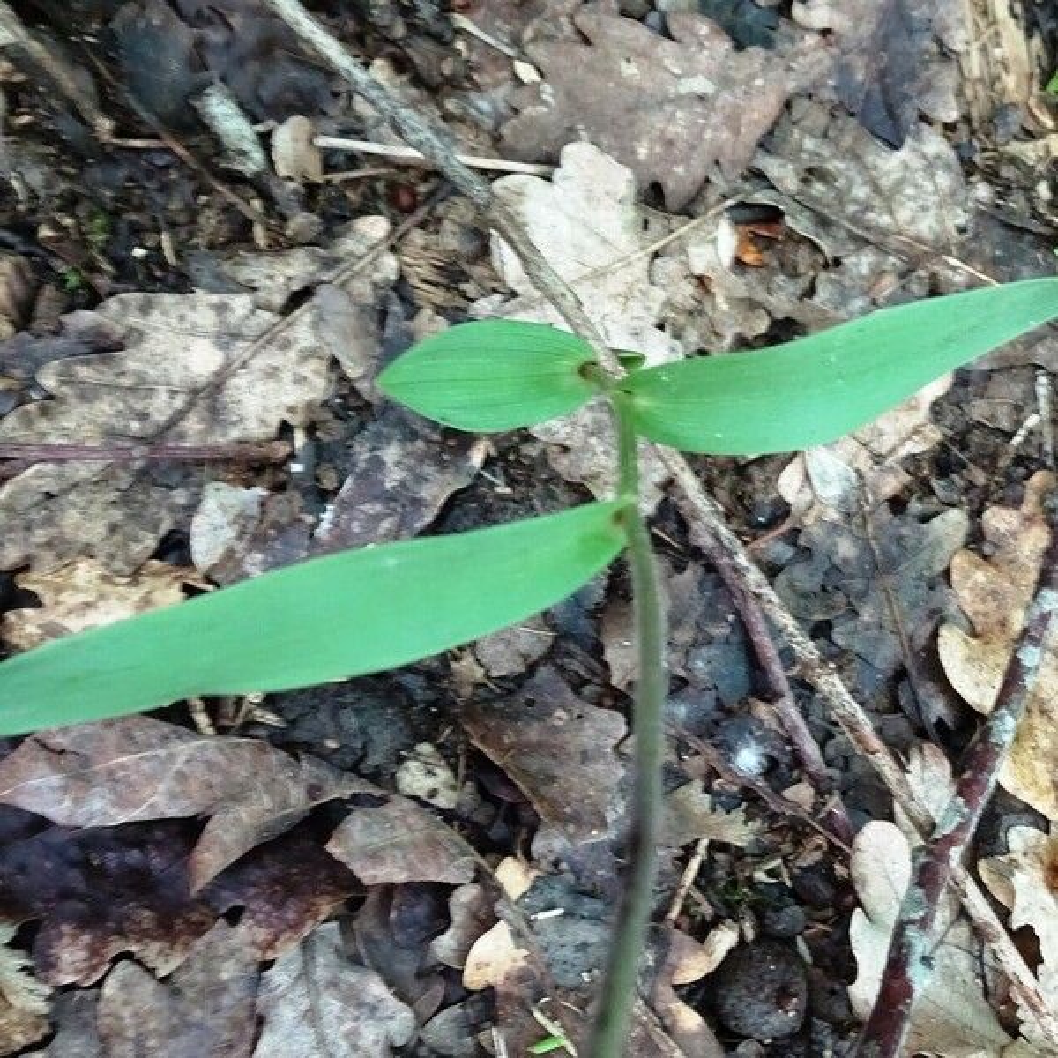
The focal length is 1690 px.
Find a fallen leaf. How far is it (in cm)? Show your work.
Pixel: (602, 284)
Edges: (573, 143), (609, 489)
Apparent span = √((609 − 573)² + (489 − 143)²) = 348 px
Physical span ≈ 7.9 cm
Depth = focal length × physical span ÷ apparent span = 1690 × 7.9 ÷ 348 = 38.4 cm
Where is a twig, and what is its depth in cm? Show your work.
Pixel: (787, 702)
Edges: (723, 558), (847, 843)
Apparent span = √((847 − 723)² + (843 − 558)²) = 311 px
Physical span ≈ 6.9 cm
Depth = focal length × physical span ÷ apparent span = 1690 × 6.9 ÷ 311 = 37.5 cm
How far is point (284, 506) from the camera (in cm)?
36.0
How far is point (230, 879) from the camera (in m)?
0.34
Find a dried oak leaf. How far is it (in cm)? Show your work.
Pixel: (951, 960)
Edges: (856, 836), (972, 1057)
Apparent span = √((972 − 856)² + (1057 − 836)²) = 250 px
Physical span ≈ 5.5 cm
Depth = focal length × physical span ÷ apparent span = 1690 × 5.5 ÷ 250 = 37.2 cm
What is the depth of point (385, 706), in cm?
35.7
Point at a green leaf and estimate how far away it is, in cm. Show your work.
Pixel: (492, 374)
Edges: (378, 383), (593, 360)
Apparent span = √((593 − 378)² + (383 − 360)²) = 216 px
Physical span ≈ 4.2 cm
Depth = focal length × physical span ÷ apparent span = 1690 × 4.2 ÷ 216 = 32.9 cm
